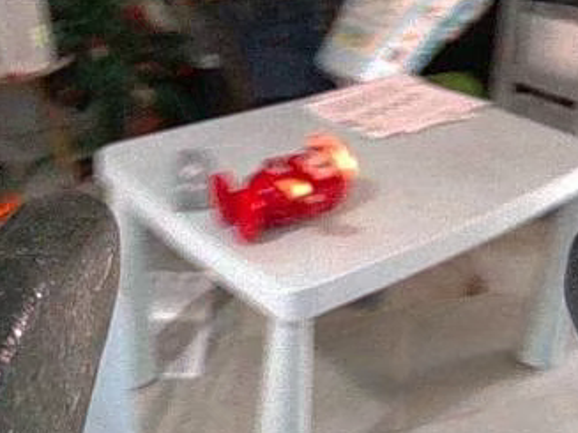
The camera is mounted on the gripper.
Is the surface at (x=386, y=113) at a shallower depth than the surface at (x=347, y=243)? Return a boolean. false
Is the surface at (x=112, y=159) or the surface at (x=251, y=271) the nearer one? surface at (x=251, y=271)
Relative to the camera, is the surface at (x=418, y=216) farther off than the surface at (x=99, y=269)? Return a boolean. true
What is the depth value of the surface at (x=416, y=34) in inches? 57.5
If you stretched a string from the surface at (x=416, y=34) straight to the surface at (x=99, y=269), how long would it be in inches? 57.4
